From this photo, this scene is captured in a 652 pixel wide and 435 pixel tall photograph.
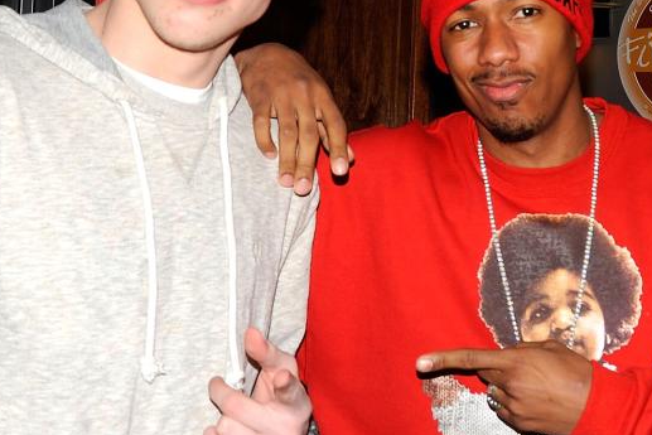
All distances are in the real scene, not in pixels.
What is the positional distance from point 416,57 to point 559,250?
132 inches

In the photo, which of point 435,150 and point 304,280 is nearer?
point 304,280

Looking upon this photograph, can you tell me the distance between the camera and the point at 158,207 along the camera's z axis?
1235 mm

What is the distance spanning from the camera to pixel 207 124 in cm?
133

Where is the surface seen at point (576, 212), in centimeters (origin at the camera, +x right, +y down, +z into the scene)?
(42, -1, 173)

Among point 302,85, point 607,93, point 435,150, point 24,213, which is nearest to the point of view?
point 24,213

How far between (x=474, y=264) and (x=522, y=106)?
0.29m

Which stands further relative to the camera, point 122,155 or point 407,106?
point 407,106

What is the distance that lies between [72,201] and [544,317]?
2.76ft

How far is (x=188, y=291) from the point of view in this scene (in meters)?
1.26

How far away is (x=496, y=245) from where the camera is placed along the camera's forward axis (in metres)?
1.70

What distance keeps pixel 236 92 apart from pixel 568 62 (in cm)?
74

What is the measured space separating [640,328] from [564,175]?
11.2 inches

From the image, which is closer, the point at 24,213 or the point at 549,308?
the point at 24,213

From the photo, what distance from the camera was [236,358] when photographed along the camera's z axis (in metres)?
1.30

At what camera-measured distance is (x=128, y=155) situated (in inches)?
47.8

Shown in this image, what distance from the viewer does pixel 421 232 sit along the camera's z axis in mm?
1720

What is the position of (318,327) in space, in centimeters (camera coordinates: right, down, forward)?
(-1, 18, 174)

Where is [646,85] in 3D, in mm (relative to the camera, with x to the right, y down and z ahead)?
(1309, -542, 4247)

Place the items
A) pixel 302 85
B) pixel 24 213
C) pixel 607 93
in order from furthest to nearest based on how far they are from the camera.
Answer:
pixel 607 93 > pixel 302 85 > pixel 24 213

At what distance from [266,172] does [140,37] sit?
0.89 ft

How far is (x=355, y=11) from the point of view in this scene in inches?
191

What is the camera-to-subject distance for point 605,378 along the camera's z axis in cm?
151
